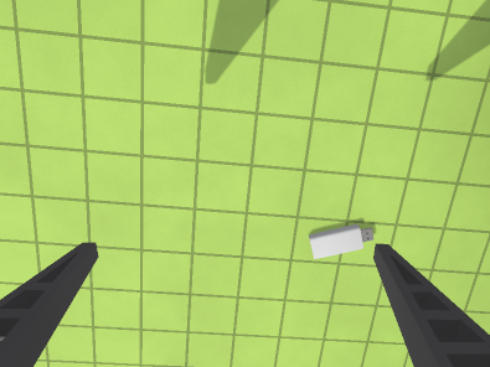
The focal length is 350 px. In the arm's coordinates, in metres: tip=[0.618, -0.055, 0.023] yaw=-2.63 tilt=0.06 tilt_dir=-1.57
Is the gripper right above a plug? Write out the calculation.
Plug: pixel (339, 241)
Going straight down, the gripper lands at: (242, 174)
Error right in the picture: about 0.056 m
Error up in the picture: about -0.039 m
Picture right, in the arm's axes = (cos(yaw), sin(yaw)) = (cos(-2.63), sin(-2.63)) = (-0.872, -0.490)
Picture up, in the arm's axes = (-sin(yaw), cos(yaw)) = (0.490, -0.872)
Move = error right * picture right + error up * picture up = 0.056 * (-0.872, -0.490) + (-0.039) * (0.490, -0.872) = (-0.068, 0.007) m
Target = tip + move = (0.618, -0.055) + (-0.068, 0.007) = (0.550, -0.048) m
Distance to move = sqrt((-0.068)^2 + 0.007^2) = 0.068 m
Lined up (within 0.02 m)? 0.068 >= 0.02, so no
